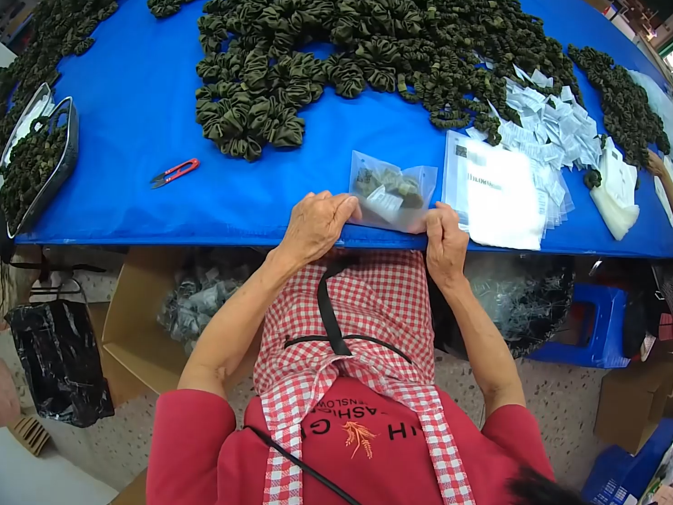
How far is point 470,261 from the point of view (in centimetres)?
92.3

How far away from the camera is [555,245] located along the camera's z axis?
0.436 metres

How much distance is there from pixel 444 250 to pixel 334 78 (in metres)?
0.339

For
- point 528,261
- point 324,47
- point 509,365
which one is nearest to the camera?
point 509,365

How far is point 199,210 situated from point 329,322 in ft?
0.965

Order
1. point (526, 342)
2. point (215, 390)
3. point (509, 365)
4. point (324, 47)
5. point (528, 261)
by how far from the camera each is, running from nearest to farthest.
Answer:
1. point (215, 390)
2. point (509, 365)
3. point (324, 47)
4. point (526, 342)
5. point (528, 261)

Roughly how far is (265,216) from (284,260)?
9.6 centimetres

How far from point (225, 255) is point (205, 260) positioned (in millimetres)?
90

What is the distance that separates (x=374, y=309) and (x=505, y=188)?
351 millimetres

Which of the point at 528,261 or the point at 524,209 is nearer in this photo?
the point at 524,209

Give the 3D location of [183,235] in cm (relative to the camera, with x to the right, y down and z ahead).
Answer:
(-25.1, -2.9, 41.2)

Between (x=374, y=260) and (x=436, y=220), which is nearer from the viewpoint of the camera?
(x=436, y=220)

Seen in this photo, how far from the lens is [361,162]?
37.9cm

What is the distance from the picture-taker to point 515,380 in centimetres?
33.7

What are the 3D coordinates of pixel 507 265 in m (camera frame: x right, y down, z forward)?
(0.664, 0.047, 0.939)

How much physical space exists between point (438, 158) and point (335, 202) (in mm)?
214

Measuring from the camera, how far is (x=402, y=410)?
0.825 feet

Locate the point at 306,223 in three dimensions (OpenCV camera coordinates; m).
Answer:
(-0.038, -0.037, 0.355)

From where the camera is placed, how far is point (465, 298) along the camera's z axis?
1.269 feet

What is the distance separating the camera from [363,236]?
42.1 centimetres

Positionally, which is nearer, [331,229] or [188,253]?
[331,229]

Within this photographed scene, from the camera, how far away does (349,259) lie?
0.636 m

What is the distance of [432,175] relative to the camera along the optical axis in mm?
379
